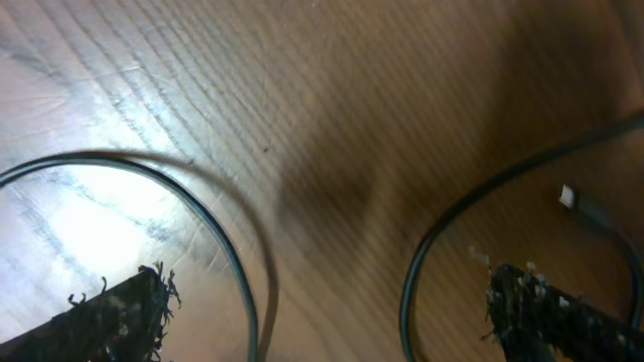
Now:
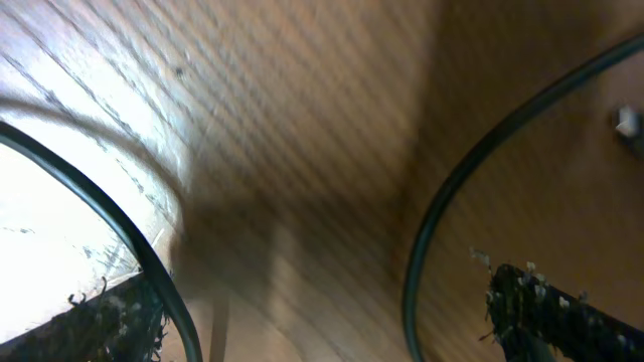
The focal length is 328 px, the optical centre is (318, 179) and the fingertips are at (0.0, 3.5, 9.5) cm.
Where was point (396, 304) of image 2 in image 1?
[398, 301]
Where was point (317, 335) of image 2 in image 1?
[338, 334]
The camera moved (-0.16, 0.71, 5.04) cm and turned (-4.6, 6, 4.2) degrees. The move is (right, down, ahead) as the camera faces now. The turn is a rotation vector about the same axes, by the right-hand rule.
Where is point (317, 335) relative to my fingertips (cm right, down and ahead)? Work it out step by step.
In image 1: (338, 334)
Lens distortion: small
With the camera's turn undone = (338, 334) rotated by (4.6, -6, -4.2) degrees = (313, 302)
Shift in y = 302 - 335 = -33 px
Pixels from centre = 302 - 179 = 123 px
Depth = (focal length * move down - pixels from centre * move ahead) / shift = (328 * 0.71 - 123 * 5.04) / (-33) = (232.88 - 619.92) / (-33) = -387.04 / (-33) = 11.7 cm
Right of the camera = (x - centre x) * depth / focal length = (317 - 318) * 11.7 / 328 = 0.0 cm
Down from the camera = (y - centre y) * depth / focal length = (335 - 179) * 11.7 / 328 = 5.6 cm
Offset = (right, down, depth) - fingertips = (0.0, 5.6, 11.7) - (0.0, 3.5, 9.5) = (0.0, 2.1, 2.2) cm
Between the fingers? no
